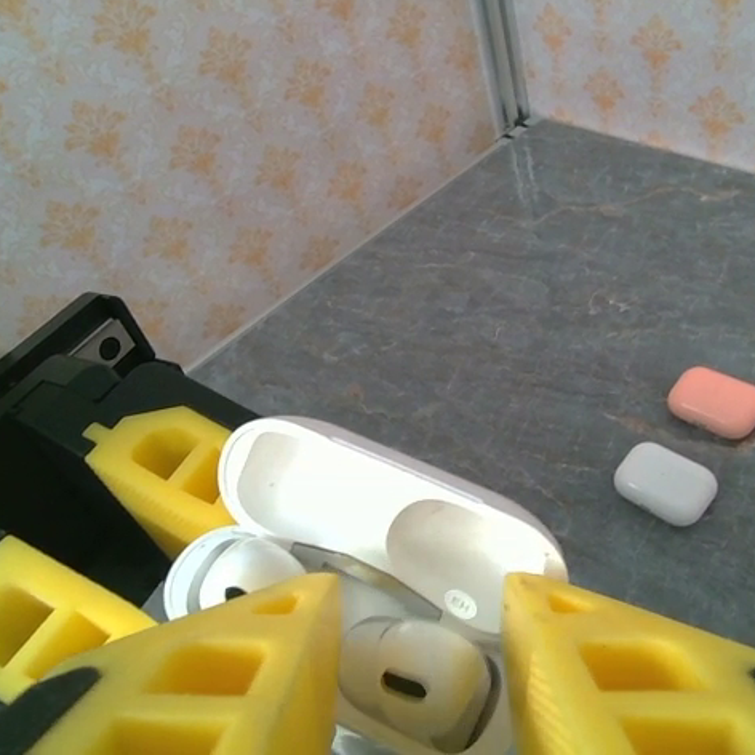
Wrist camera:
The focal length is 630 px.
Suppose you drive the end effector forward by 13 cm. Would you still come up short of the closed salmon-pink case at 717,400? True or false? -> true
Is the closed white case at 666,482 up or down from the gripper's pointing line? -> down
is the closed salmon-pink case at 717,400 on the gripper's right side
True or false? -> true
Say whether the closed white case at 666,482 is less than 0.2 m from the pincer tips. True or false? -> false
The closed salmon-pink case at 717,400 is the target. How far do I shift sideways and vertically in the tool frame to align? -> right: 20.5 cm and down: 13.8 cm
